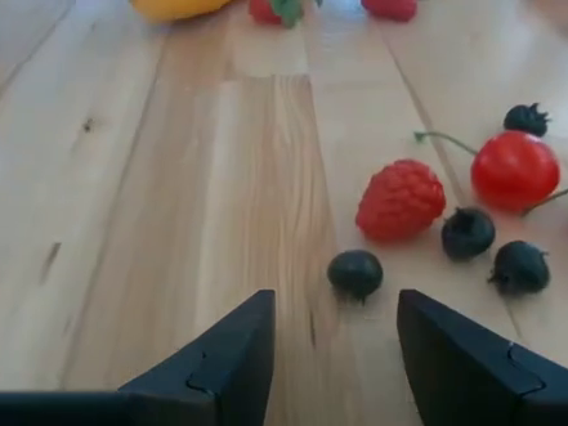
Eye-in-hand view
[request] I need the approach-axis distance from the fingertips to the small dark round berry located at (466, 233). In centimetres, please. Round it. Leave out the unit.
[reply] 2
[request] I need the approach-axis distance from the fingertips to the raspberry located at (403, 197). In centimetres, please. Round it. Leave out the unit.
[reply] 2
[request] Is the pointing axis of your fingers within 1 centimetre of the raspberry located at (403, 197)? Return a boolean.
[reply] False
[request] Sideways, where's the small dark round berry located at (466, 233) compared to the fingertips (centimetres)? Round it. Leave out the unit. Count right as positive.
[reply] +4
[request] Would you say the end effector should go up or down, in its camera view, to point directly at the small dark round berry located at (466, 233)?
[reply] up
